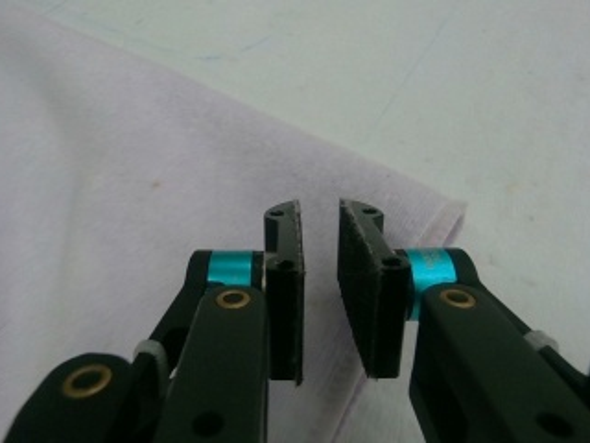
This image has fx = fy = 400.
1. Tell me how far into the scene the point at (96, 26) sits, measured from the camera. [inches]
It's about 8.5 inches away.
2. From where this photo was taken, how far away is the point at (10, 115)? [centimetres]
18.2 centimetres, roughly.
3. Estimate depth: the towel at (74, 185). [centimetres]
The towel at (74, 185) sits about 15.7 centimetres away.
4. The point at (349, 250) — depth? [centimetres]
Looks like 9.6 centimetres.
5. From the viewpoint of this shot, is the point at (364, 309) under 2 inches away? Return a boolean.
False
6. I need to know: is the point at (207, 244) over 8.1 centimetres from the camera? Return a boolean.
True
